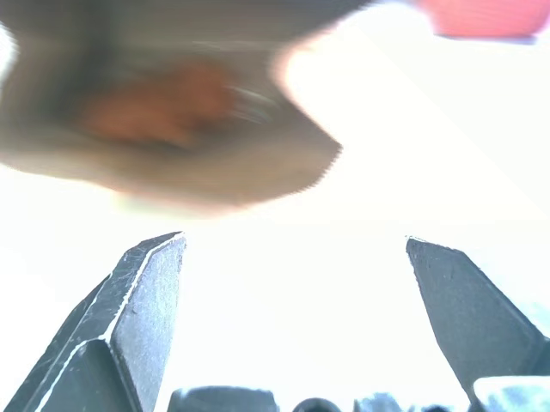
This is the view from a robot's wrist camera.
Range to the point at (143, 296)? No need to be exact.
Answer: about 0.07m
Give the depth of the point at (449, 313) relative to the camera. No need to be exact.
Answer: about 0.08m
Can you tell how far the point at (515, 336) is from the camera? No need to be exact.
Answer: about 0.06m
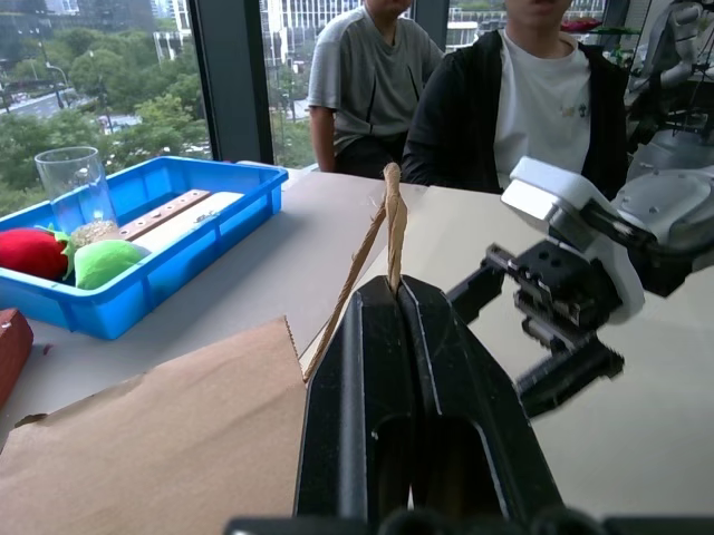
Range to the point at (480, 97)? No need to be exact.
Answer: about 0.93m
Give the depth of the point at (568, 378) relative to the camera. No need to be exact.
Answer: about 0.21m
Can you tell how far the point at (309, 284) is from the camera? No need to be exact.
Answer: about 0.48m
